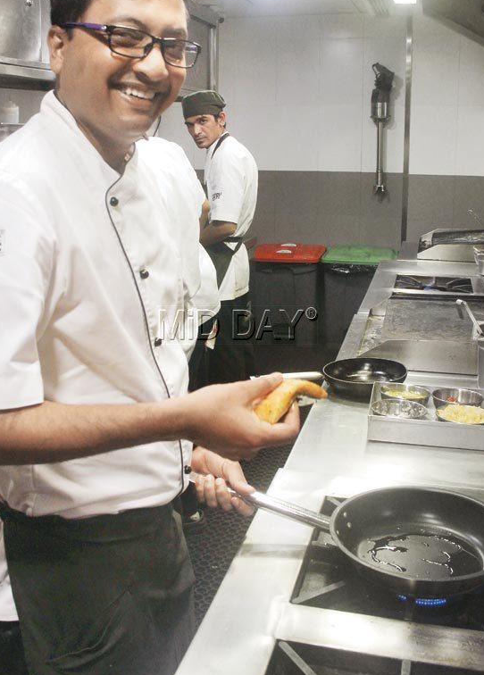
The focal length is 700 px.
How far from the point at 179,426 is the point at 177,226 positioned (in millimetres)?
701

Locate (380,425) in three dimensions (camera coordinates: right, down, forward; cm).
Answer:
(35, 22, 178)

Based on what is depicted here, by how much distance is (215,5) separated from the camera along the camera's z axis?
5.74 metres

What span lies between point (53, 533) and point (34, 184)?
2.13ft

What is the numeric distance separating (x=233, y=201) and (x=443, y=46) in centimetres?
258

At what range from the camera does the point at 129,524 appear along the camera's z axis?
1.37 meters

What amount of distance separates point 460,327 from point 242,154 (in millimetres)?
2515

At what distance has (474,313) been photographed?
304cm

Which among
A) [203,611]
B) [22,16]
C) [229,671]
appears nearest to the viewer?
[229,671]

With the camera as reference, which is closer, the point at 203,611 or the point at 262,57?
the point at 203,611

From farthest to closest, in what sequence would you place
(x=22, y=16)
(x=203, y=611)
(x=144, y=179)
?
1. (x=22, y=16)
2. (x=203, y=611)
3. (x=144, y=179)

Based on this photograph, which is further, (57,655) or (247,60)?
(247,60)

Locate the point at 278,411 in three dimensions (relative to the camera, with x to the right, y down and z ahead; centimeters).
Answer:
(6, 12, 117)

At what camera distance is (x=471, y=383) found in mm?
2271

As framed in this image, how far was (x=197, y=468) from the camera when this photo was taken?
5.22 feet

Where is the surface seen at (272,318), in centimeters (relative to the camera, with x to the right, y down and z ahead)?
(27, -17, 613)

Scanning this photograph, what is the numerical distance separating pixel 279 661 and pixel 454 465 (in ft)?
2.64

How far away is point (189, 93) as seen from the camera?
5023 mm

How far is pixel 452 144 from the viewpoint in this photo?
600 centimetres

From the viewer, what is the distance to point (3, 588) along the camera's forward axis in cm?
144

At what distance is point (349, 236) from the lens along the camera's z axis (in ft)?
21.0

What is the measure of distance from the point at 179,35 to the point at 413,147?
5182 mm

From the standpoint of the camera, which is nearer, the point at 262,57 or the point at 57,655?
the point at 57,655
